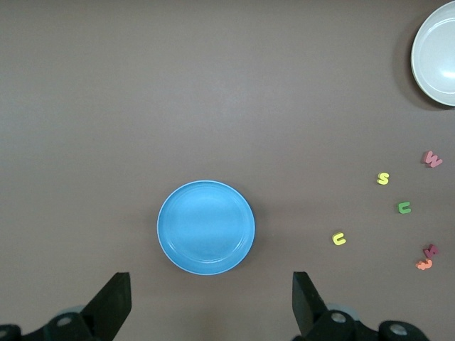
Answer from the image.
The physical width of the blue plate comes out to 19.7 cm.
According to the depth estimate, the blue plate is 57.4 cm from the camera.
